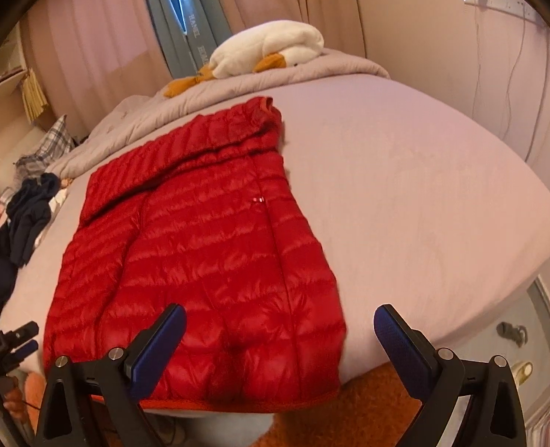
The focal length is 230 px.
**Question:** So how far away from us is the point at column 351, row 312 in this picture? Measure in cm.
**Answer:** Roughly 15.5 centimetres

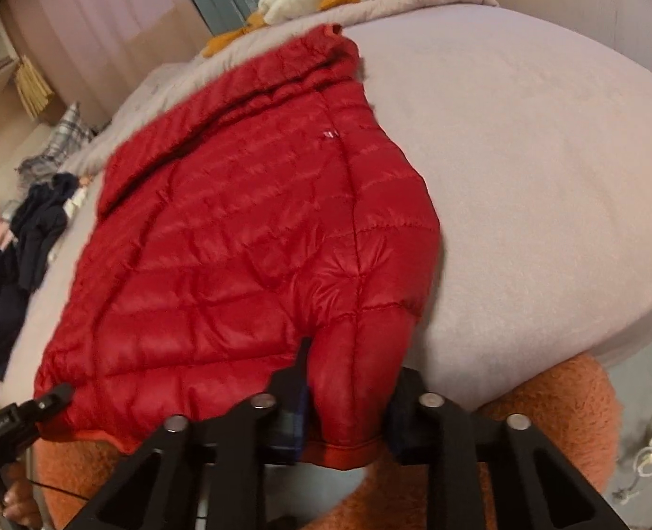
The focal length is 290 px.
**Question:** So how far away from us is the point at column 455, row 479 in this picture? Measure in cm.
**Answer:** Roughly 4.6 centimetres

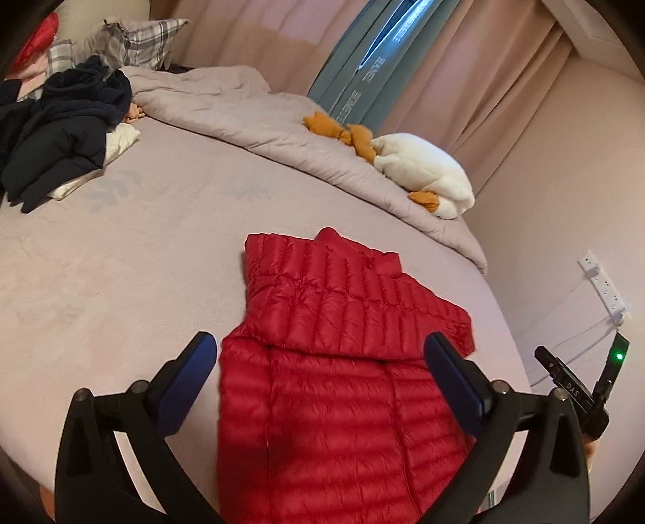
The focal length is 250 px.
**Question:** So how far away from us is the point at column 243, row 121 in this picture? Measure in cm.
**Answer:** Roughly 61.4 centimetres

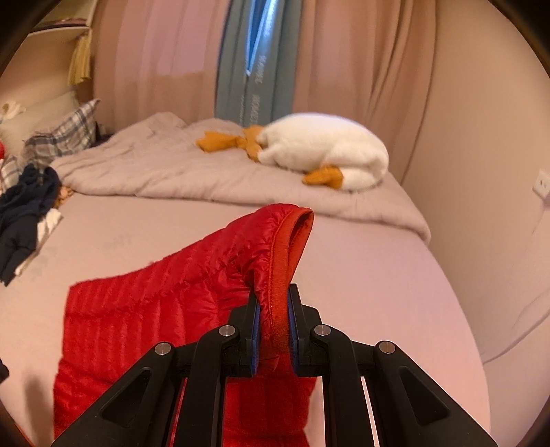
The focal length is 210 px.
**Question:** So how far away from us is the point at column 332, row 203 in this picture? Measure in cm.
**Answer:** Roughly 62.9 centimetres

